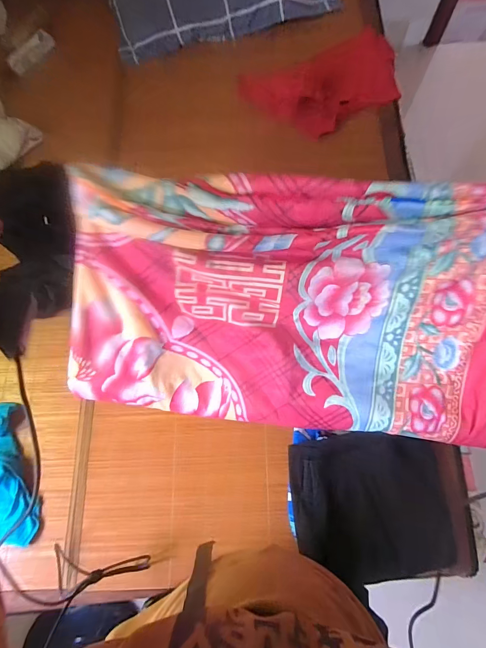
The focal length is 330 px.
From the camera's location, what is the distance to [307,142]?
850mm

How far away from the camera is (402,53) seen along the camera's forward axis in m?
1.61

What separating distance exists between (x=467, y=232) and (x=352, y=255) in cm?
15.9

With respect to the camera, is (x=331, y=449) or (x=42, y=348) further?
(x=42, y=348)

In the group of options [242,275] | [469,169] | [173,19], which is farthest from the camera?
[469,169]

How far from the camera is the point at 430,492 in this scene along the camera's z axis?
56.5 cm

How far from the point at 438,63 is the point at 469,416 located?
182.3 cm

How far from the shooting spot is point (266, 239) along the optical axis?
1.624 feet

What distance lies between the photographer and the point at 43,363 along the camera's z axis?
0.72 meters

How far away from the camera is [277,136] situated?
0.86m

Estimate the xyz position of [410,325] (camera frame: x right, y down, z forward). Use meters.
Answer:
(0.291, 0.004, 0.551)

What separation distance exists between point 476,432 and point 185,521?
537 millimetres

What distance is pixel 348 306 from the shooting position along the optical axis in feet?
1.84

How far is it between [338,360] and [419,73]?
5.955 ft

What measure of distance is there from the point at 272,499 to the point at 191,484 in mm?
158

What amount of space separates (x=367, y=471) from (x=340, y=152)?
74.2 cm

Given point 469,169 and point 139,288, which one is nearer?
point 139,288

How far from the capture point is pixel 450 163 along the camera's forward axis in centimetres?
166.9

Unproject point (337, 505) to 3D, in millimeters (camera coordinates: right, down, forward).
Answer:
(168, 321, 562)

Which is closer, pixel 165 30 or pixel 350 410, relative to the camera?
pixel 350 410

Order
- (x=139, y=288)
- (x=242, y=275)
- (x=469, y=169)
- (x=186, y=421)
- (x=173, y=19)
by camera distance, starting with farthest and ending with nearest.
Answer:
(x=469, y=169) → (x=173, y=19) → (x=186, y=421) → (x=139, y=288) → (x=242, y=275)

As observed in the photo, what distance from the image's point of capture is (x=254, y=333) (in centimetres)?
59.2

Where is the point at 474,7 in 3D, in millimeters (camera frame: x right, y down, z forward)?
(1220, -1650, 1706)
